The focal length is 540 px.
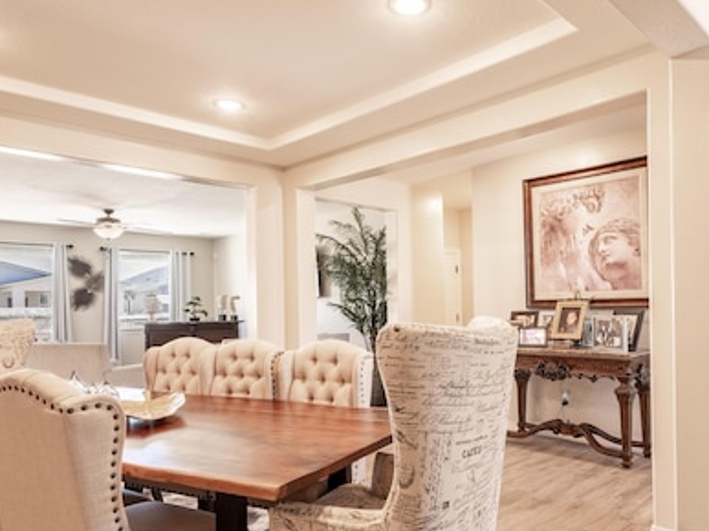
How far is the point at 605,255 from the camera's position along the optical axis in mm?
4060

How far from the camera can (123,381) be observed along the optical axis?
5.22 metres

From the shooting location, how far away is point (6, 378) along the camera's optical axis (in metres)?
1.58

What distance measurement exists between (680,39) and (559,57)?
0.76 meters

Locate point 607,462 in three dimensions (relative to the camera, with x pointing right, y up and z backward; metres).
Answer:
(1.85, -1.44, -3.64)

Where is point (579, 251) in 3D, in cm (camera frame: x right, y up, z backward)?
(184, 11, -422)

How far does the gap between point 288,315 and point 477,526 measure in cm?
360

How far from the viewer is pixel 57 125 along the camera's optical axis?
12.9 ft

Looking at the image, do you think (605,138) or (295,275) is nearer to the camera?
(605,138)

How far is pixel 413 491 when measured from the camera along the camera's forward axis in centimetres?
131

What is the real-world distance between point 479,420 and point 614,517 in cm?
192

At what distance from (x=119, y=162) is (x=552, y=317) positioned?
136 inches

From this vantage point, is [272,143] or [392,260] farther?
[392,260]

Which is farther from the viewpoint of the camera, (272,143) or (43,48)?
(272,143)

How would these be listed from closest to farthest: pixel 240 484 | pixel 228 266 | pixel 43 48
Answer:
1. pixel 240 484
2. pixel 43 48
3. pixel 228 266

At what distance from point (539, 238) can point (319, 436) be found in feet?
10.3

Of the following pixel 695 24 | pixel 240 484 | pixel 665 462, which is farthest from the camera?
pixel 665 462

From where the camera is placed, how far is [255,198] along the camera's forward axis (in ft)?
16.2

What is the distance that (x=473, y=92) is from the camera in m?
3.20

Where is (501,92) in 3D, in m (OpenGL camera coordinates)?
(0.88, 1.02, -3.18)

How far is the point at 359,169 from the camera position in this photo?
4.28 metres

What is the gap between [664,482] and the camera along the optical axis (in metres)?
2.38

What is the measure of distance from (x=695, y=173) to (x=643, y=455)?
251cm
